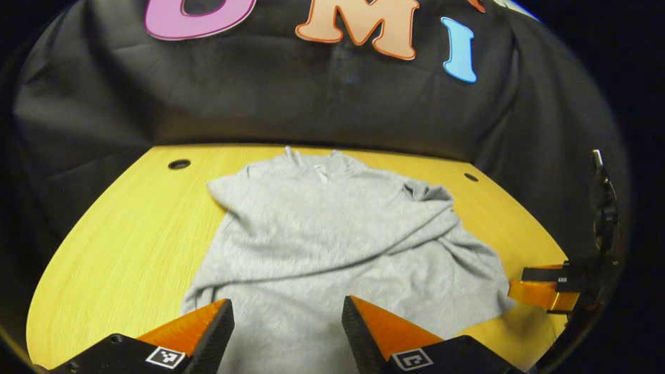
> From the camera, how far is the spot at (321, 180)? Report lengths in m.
Around 0.408 meters.
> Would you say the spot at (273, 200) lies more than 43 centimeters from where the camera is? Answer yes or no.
No.
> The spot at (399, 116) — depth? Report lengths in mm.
Around 569 millimeters.
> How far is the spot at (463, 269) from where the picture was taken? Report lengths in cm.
Around 25.4 centimeters.
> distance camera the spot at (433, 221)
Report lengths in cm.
Around 31.4 centimeters.
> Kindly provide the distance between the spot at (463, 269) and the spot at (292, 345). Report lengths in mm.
Around 241 millimeters.
